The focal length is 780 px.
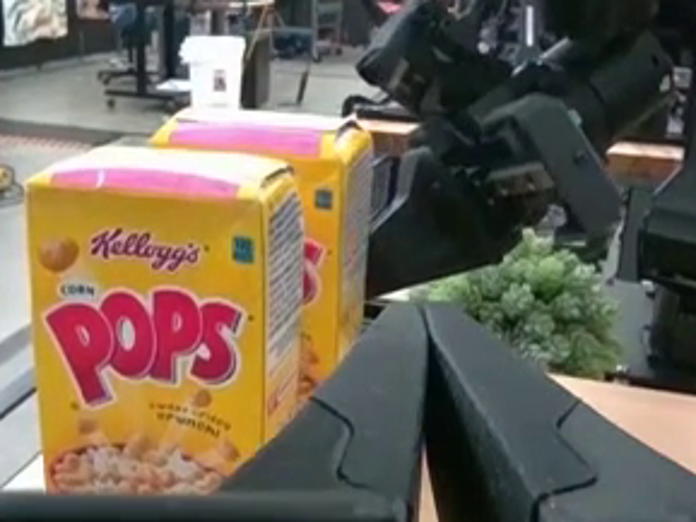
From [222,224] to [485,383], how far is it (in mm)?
145

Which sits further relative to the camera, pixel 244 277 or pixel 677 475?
pixel 244 277

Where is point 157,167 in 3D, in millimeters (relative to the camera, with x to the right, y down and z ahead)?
(-55, -27, 224)

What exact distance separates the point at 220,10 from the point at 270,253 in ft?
16.28

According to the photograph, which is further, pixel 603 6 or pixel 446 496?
pixel 603 6

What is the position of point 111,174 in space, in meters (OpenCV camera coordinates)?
(-0.067, -0.025, 0.221)

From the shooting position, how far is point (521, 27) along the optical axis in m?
0.36

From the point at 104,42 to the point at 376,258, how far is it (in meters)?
5.44

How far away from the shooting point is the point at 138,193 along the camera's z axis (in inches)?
8.51

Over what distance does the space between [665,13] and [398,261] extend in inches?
7.26

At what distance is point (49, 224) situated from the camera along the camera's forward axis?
8.81 inches

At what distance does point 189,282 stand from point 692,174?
489 mm

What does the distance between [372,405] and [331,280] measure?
0.635ft

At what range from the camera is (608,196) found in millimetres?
288

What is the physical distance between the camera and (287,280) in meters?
0.23

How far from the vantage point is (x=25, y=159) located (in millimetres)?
3806

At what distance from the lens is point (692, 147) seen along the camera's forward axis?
0.59m

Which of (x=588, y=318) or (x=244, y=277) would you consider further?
(x=588, y=318)

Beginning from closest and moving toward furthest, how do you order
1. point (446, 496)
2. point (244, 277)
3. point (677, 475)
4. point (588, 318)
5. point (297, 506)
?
point (297, 506)
point (677, 475)
point (446, 496)
point (244, 277)
point (588, 318)

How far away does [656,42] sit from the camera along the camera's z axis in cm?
37.0

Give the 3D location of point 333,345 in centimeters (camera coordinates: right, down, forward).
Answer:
(-0.5, 2.9, 27.5)

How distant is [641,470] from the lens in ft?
0.21

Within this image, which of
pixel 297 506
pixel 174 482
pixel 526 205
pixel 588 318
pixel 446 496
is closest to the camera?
pixel 297 506
